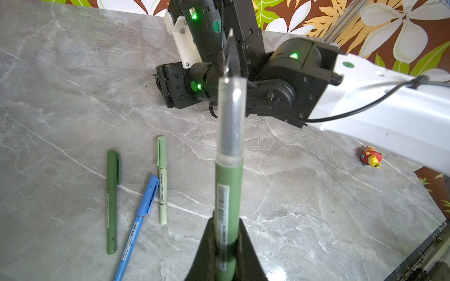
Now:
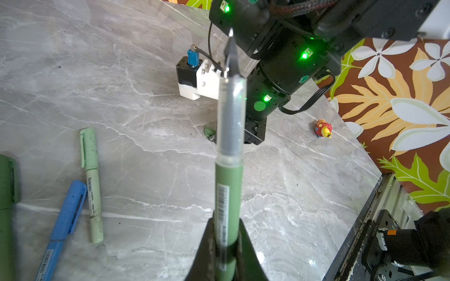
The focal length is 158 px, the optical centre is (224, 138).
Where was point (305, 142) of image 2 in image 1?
[348, 168]
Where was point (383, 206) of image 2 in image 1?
[441, 258]
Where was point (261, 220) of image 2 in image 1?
[292, 238]
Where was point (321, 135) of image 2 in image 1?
[368, 163]
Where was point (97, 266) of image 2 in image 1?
[161, 241]
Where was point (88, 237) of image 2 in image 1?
[157, 219]
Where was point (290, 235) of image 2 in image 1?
[320, 260]
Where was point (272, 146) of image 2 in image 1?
[311, 168]
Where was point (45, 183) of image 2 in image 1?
[134, 173]
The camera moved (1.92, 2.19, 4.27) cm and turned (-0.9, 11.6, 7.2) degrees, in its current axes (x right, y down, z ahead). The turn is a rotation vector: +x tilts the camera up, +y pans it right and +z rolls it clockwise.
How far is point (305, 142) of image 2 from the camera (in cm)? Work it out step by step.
In image 1: (348, 168)
Lens distortion: small
Corrected for the turn = (348, 168) rotated by (0.9, -11.6, -7.2) degrees = (305, 150)
Parallax in y = 150 - 142 = 8 px, too small to triangulate
Depth by eye: about 42.9 cm
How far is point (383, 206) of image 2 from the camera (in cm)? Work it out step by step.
In image 1: (441, 258)
Lens distortion: small, but non-square pixels can throw off triangulation
Depth by eye: about 44.7 cm
